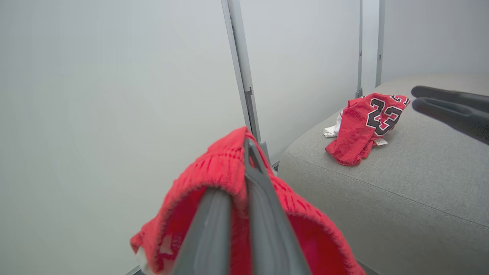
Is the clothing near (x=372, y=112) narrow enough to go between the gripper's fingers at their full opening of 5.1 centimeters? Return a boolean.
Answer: False
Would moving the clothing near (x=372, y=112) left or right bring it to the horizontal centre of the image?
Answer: Left.
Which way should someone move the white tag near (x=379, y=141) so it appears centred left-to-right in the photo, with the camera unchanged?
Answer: Left.
